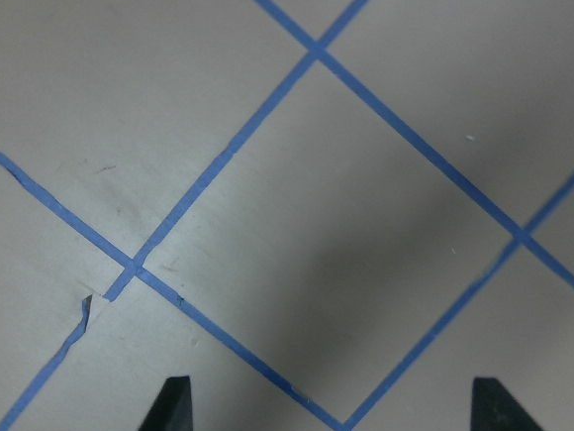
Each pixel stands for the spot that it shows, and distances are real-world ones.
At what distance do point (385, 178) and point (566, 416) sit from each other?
28.7cm

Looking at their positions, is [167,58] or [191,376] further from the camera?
[191,376]

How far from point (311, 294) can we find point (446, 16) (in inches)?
10.58

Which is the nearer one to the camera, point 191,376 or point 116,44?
point 116,44

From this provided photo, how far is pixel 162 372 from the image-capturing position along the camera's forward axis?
422 millimetres

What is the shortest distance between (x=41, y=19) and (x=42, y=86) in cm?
5.6

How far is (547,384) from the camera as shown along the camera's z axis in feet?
1.39

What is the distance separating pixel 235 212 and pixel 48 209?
164 millimetres

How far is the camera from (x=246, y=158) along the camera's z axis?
402mm

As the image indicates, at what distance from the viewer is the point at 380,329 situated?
417 mm

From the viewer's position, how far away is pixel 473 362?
0.42 m

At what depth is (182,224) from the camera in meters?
0.41

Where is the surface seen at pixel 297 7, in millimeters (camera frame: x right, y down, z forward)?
(9, -176, 390)

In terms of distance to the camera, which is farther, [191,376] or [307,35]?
[191,376]

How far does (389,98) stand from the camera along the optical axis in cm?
39.8

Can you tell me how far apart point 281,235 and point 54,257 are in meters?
0.20

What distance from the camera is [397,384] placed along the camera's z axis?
0.42 m

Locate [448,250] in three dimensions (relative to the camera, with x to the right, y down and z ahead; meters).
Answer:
(0.146, 0.031, 0.410)

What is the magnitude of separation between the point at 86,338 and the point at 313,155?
26.4 centimetres

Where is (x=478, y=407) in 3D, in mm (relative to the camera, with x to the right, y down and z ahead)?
(59, 59, 138)

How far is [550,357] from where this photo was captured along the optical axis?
42.1 centimetres
